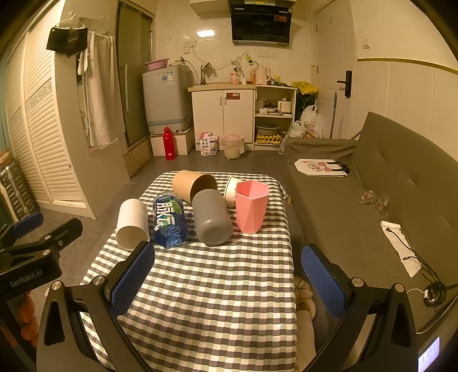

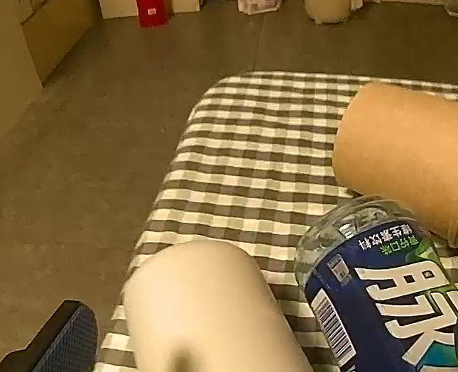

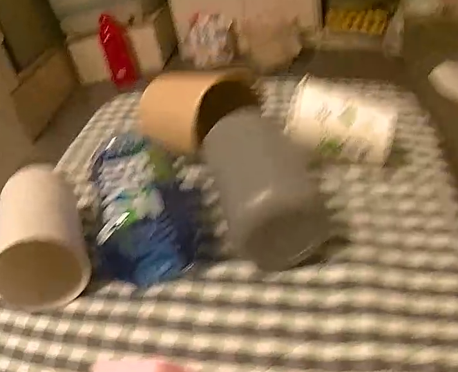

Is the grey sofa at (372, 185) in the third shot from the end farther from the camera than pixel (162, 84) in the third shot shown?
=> yes
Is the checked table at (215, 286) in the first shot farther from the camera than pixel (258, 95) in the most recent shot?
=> no
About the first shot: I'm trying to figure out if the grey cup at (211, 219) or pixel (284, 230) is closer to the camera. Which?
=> grey cup at (211, 219)
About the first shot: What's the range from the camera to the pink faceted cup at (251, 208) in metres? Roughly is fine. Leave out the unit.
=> 0.31
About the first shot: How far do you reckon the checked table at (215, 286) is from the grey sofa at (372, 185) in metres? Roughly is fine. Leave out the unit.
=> 1.00
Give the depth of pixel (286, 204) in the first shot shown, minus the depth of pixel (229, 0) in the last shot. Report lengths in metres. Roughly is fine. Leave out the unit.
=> -0.57
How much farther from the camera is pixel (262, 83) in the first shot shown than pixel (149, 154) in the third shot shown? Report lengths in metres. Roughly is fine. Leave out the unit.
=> 1.47
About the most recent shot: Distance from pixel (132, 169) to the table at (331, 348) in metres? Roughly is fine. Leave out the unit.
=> 0.17
